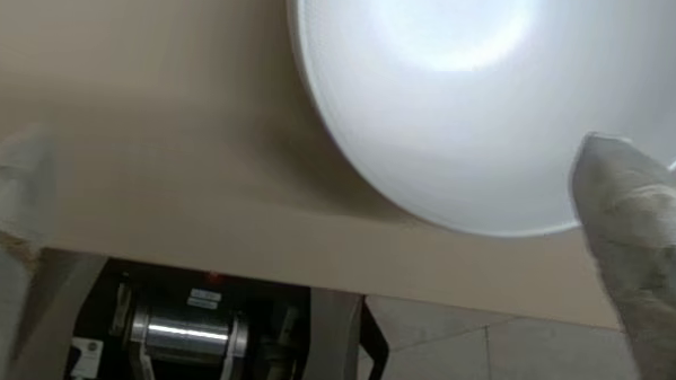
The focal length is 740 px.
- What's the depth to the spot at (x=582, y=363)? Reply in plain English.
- Around 152.5 centimetres.
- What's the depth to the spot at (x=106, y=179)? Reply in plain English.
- Around 22.3 centimetres.
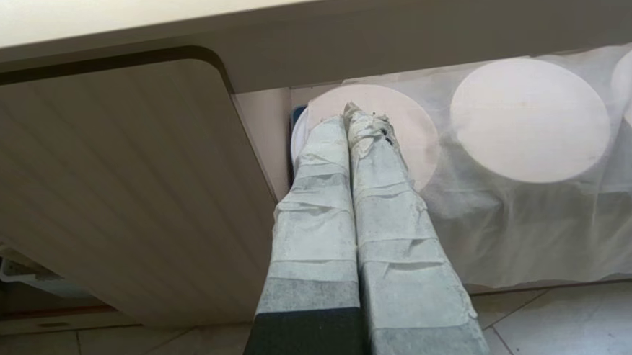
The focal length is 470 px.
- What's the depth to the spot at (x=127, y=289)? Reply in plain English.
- Around 88.1 centimetres.
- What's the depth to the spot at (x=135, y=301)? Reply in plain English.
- Around 94.0 centimetres.
